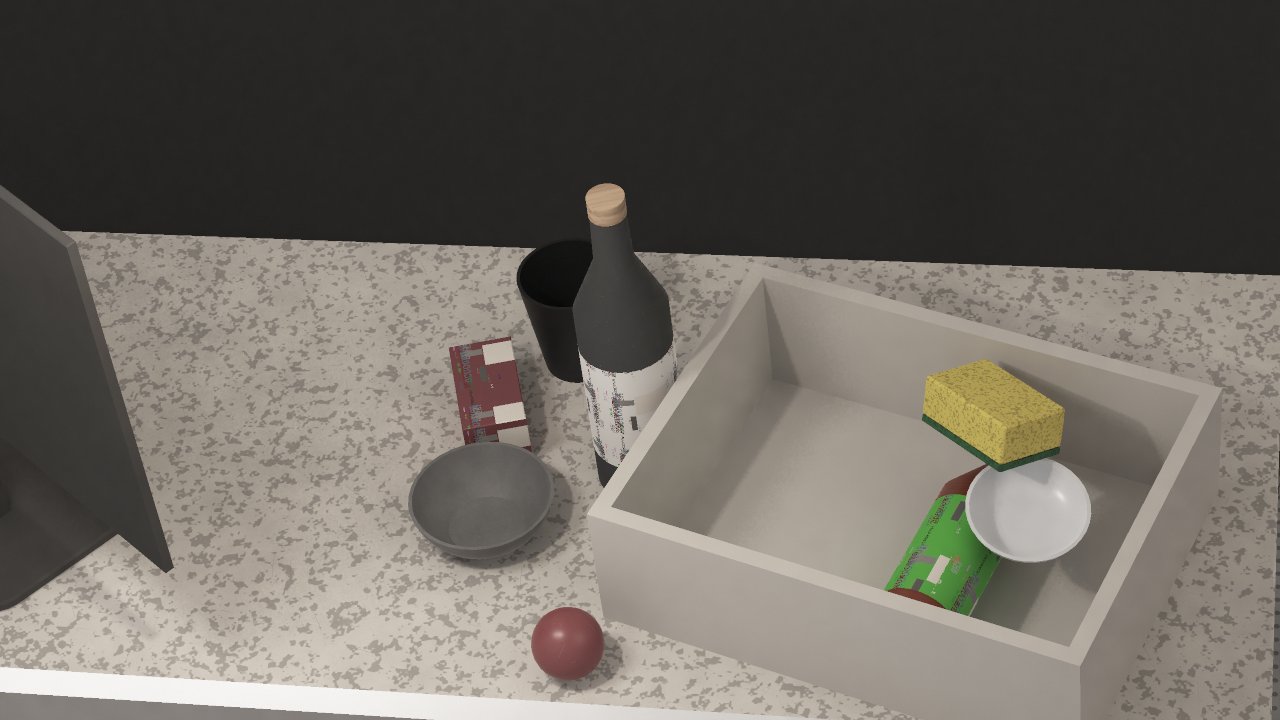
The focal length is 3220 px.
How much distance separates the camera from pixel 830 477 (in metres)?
2.620

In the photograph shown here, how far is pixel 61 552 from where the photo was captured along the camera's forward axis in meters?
2.636

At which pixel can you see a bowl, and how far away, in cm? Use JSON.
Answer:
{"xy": [481, 499], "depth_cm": 263.9}

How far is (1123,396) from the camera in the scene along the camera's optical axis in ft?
8.277

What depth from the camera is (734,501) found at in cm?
261.1

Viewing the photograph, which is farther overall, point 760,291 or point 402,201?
point 402,201

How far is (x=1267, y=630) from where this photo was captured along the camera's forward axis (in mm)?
2465

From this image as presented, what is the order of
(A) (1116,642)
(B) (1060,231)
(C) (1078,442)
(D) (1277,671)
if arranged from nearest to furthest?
1. (A) (1116,642)
2. (C) (1078,442)
3. (B) (1060,231)
4. (D) (1277,671)

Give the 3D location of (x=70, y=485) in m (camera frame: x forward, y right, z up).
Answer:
(2.520, -0.445, -0.098)

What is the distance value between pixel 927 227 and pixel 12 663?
990mm

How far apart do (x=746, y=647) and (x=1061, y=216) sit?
72.5 cm

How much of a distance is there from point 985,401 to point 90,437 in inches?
26.87

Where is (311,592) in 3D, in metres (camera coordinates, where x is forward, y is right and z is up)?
(2.591, -0.264, -0.187)

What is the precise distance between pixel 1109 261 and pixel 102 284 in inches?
37.13

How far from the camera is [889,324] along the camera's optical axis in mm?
2592

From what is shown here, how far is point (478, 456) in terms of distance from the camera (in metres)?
2.638

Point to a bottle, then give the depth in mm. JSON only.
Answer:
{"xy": [620, 334], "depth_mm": 2493}

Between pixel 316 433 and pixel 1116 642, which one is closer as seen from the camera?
pixel 1116 642

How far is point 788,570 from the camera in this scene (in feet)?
7.863
